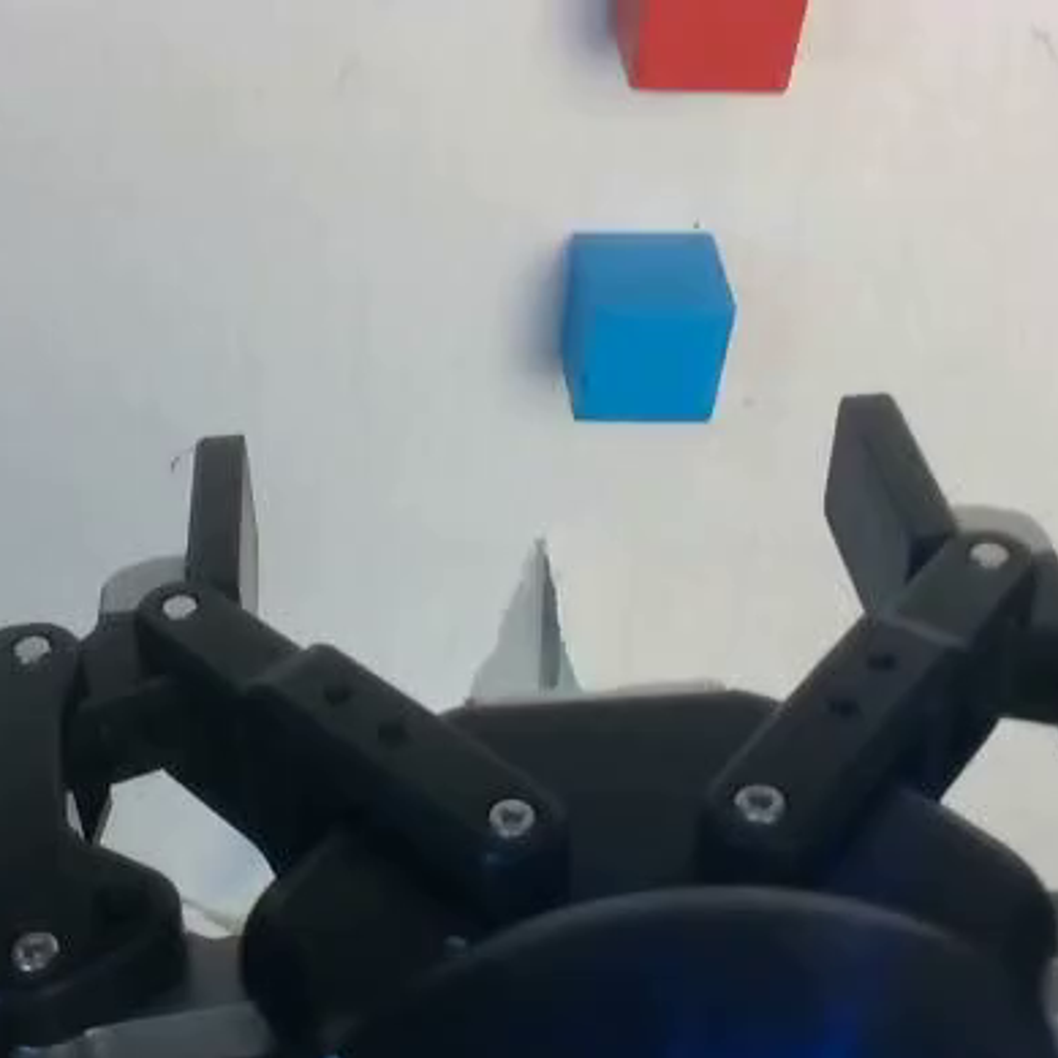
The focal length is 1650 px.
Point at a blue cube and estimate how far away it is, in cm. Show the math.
Position in the image: (648, 322)
Edge pixels: (645, 232), (645, 422)
Size in pixels = 422 - 232 = 190 px
Actual size ~ 6.8 cm
Depth = focal length * actual size / size in pixels = 1650 * 6.8 / 190 = 59.1 cm
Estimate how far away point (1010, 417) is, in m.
0.654
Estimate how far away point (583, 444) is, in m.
0.662
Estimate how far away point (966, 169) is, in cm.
57.7
